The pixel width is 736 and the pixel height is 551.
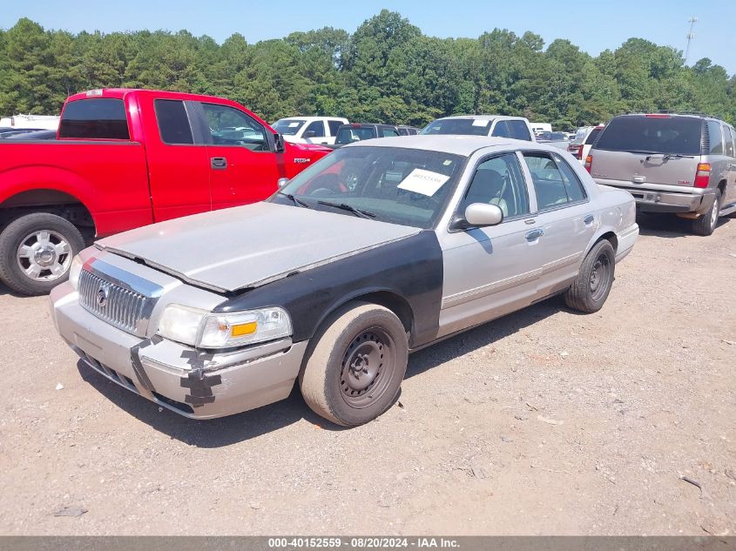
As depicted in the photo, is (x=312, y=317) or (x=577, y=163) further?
(x=577, y=163)

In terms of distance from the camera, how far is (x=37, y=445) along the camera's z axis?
3357mm

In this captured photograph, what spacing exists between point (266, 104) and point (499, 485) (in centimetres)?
5779

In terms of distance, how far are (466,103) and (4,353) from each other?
70.4 m

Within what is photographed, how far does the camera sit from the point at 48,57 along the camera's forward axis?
4616cm

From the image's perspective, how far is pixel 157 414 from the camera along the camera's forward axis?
371 cm

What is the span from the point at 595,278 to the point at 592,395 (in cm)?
195

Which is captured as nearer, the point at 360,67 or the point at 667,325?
the point at 667,325

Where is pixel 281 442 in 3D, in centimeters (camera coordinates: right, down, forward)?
(-49, 96, 347)

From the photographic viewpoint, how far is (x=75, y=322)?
3547 millimetres

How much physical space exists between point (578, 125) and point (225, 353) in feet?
263

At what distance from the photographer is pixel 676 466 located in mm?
3412

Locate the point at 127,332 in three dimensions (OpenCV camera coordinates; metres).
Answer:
(-1.30, 0.31, 3.27)

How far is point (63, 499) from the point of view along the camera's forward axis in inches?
115

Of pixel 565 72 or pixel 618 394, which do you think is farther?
pixel 565 72

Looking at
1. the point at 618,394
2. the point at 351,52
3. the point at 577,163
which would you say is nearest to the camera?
the point at 618,394

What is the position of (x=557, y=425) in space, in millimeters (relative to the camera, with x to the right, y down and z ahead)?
(1189, 943, 3811)

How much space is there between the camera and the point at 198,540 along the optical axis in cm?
268

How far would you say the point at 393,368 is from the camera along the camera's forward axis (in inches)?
149

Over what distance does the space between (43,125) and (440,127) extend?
16.7 metres

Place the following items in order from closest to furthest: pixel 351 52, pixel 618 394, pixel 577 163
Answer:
pixel 618 394 < pixel 577 163 < pixel 351 52

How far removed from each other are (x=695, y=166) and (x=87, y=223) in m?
8.74

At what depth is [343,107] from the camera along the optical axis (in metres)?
64.6
